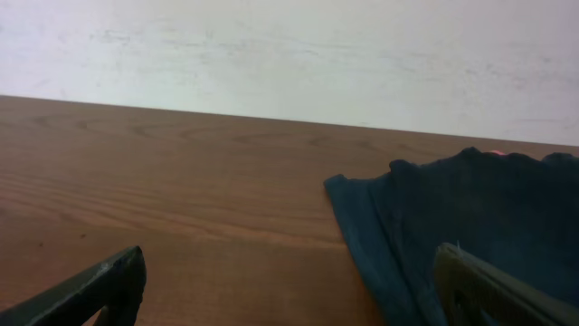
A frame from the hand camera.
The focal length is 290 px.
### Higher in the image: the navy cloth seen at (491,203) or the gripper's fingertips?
the navy cloth seen at (491,203)

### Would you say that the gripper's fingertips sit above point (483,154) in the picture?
no

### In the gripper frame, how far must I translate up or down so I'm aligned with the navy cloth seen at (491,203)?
down 12.9 centimetres

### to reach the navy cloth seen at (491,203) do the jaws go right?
yes

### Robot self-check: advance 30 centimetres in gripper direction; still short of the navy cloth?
no

